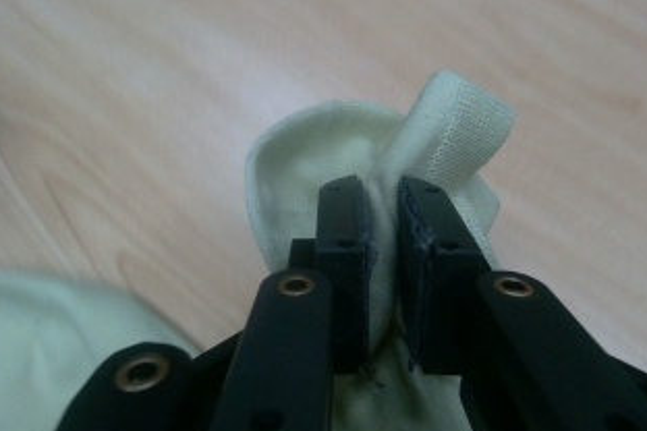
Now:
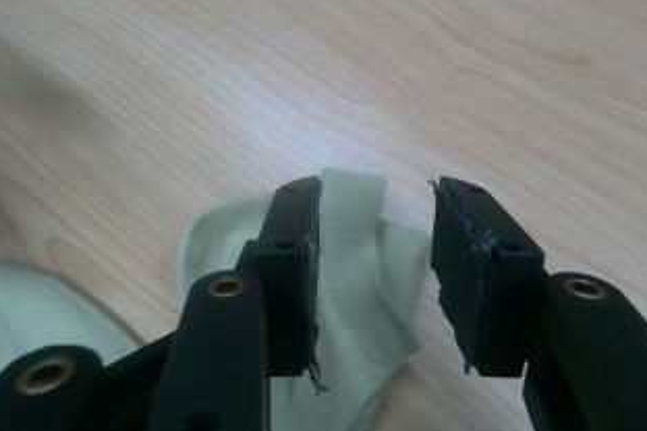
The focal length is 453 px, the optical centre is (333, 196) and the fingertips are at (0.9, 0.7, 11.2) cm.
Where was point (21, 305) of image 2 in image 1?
[98, 320]
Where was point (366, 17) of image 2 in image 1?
[427, 46]
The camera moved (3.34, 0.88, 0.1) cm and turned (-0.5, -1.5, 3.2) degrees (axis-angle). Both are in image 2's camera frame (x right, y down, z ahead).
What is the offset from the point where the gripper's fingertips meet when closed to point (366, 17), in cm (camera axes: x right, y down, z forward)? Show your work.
In image 1: (427, 46)
Lens distortion: small
Corrected for the turn = (427, 46) rotated by (0.5, 1.5, -3.2) degrees = (431, 35)
Shift in x = 431 − 366 = 65 px
Pixels from centre = 431 − 333 = 98 px
Depth = (focal length × move right − pixels from centre × move ahead) / shift = (453 × 3.34 − 98 × 0.1) / 65 = (1513.02 − 9.8) / 65 = 1503.22 / 65 = 23.1 cm
Right of the camera = (x − centre x) × depth / focal length = (366 − 333) × 23.1 / 453 = 1.7 cm
Down from the camera = (y − centre y) × depth / focal length = (17 − 196) × 23.1 / 453 = -9.1 cm
Offset = (right, down, depth) − fingertips = (1.7, -9.1, 23.1) − (0.9, 0.7, 11.2) = (0.8, -9.8, 11.9) cm
Between the fingers? no
